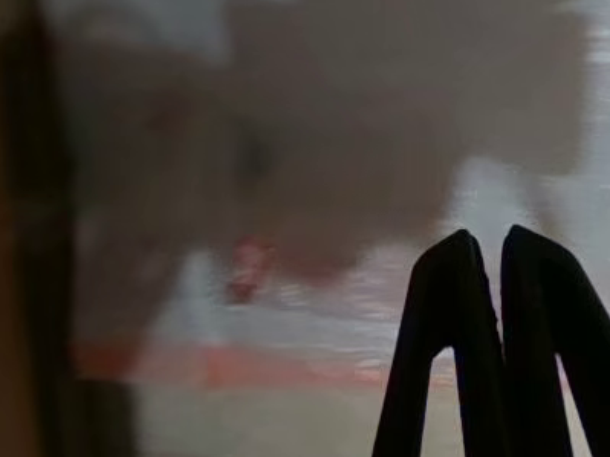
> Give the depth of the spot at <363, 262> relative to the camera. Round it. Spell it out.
Forty-six centimetres.
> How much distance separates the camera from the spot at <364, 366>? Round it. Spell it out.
Forty-eight centimetres.
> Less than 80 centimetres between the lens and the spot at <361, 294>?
Yep.
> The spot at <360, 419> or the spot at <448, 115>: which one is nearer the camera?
The spot at <448, 115>.
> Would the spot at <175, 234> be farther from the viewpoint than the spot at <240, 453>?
Nope.
